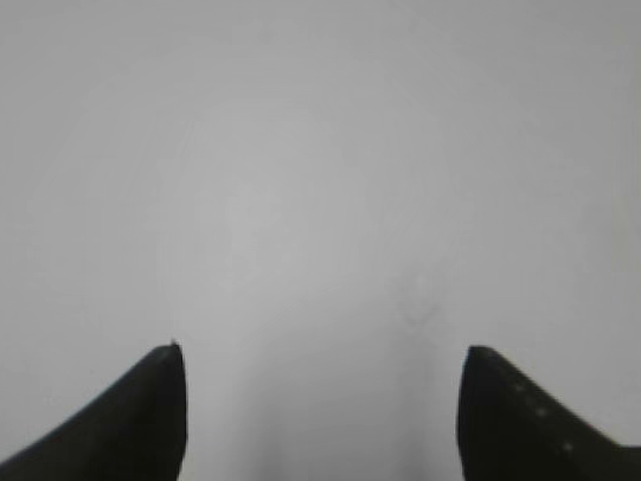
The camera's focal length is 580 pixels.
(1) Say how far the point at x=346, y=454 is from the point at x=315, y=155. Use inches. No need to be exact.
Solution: 7 in
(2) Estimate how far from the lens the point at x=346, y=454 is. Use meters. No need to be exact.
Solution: 0.30 m
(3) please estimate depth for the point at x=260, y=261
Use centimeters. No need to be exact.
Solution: 32 cm
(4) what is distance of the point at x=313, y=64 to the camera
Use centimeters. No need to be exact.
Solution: 36 cm
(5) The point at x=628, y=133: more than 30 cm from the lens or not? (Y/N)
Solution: Y
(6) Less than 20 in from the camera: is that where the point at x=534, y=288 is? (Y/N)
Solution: Y
